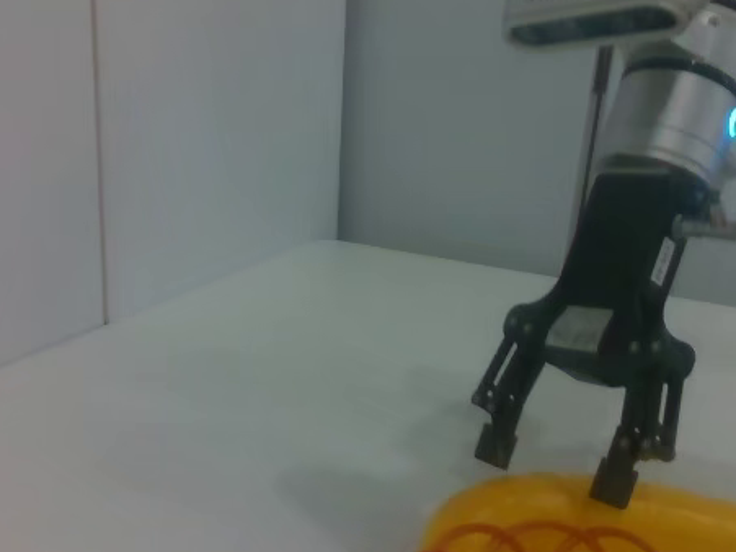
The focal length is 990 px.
Q1. Tell me the distance from the viewpoint to the spot at (208, 229). In cm, please.
A1. 81.3

Q2. is the camera less than 100 cm away from the spot at (620, 490)
A2. yep

Q3. Which would the camera see as farther away: the spot at (239, 301) or the spot at (598, 446)?
A3. spot at (239, 301)

Q4. Find the distance between the spot at (568, 516) and the spot at (239, 301). In cm, please.
A4. 41.4

Q5. Work out how far the spot at (407, 445) is from the camera's viewpoint. In cm, please.
A5. 55.4

Q6. in the picture how much farther away the spot at (242, 325) is than the spot at (568, 516)
In cm, please.
A6. 30.0

Q7. What is the true 3D distance from the spot at (242, 325) to the spot at (598, 446), in cm?
A7. 28.7

